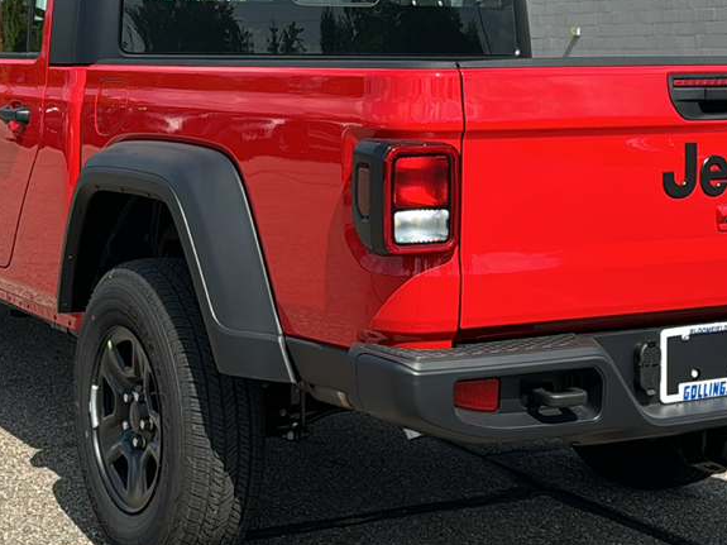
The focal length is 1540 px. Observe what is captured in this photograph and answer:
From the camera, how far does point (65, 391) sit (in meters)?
6.18

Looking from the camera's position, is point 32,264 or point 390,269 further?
point 32,264

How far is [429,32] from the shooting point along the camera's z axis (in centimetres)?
544

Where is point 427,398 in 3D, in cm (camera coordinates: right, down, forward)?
(14, 27, 331)

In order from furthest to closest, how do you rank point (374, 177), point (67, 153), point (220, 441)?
point (67, 153) > point (220, 441) > point (374, 177)

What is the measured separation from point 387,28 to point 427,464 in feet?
4.94

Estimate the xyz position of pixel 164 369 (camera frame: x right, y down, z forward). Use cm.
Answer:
(-51, 25, 396)

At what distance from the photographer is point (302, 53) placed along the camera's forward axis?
16.8ft

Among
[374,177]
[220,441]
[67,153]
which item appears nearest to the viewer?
[374,177]

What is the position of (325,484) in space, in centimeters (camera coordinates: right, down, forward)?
(-12, 68, 498)

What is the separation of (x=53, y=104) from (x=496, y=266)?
1.90m

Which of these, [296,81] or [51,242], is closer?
[296,81]

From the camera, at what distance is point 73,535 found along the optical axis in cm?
449

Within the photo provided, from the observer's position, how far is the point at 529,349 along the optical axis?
11.3 feet

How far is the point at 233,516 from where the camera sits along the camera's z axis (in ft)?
13.0

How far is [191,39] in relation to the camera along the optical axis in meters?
4.93

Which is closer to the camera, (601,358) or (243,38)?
(601,358)

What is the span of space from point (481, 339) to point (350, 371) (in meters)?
0.30

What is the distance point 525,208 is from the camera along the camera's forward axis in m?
3.45

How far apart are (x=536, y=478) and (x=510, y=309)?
172 centimetres

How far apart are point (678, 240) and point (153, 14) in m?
1.99

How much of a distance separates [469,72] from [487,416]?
2.48 feet

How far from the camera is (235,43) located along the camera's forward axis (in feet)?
16.4
